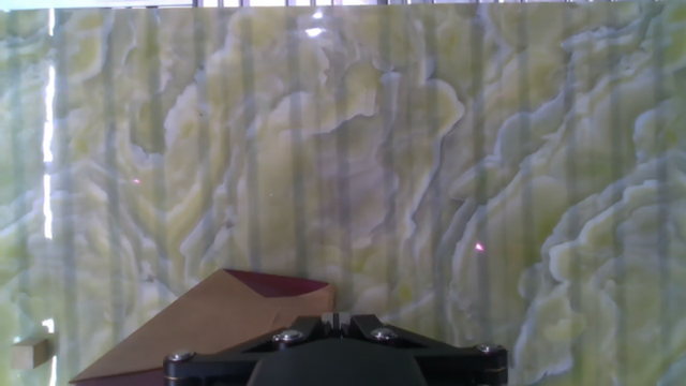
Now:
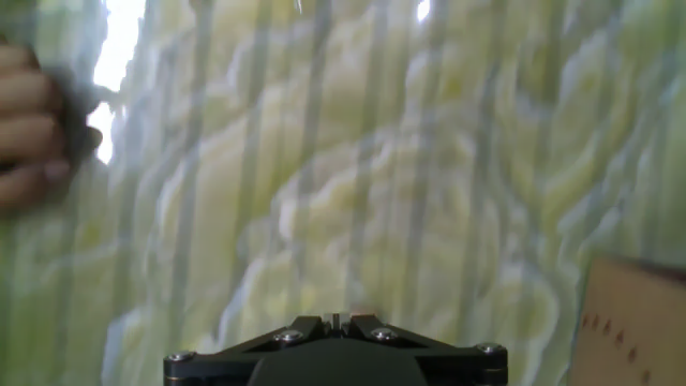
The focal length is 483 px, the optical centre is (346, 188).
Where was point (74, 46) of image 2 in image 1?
out of view
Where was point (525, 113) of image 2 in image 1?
[142, 161]
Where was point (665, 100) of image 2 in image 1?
[250, 135]
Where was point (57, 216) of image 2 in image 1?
out of view
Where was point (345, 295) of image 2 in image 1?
[21, 326]
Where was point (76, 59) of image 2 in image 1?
out of view
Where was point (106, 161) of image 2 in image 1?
out of view
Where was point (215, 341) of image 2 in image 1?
out of view
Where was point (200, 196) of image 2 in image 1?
out of view
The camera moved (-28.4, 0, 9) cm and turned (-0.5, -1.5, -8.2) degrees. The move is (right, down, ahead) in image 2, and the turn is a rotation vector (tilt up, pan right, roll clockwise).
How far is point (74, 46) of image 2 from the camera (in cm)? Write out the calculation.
In image 1: out of view, so can't triangulate
Depth by eye: about 33.6 cm
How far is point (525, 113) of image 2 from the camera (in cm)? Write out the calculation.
In image 1: (142, 161)
Lens distortion: small
Corrected for the turn = (142, 161) rotated by (0.5, 1.5, 8.2) degrees = (163, 129)
Disparity in x = 163 - 525 = -362 px
Pixels from centre = 163 - 346 = -183 px
Depth = (focal length * move right - pixels from centre * move ahead) / disparity = (483 * (-28.4) - (-183) * 9) / (-362) = (-13717.2 - (-1647)) / (-362) = -12070.2 / (-362) = 33.3 cm
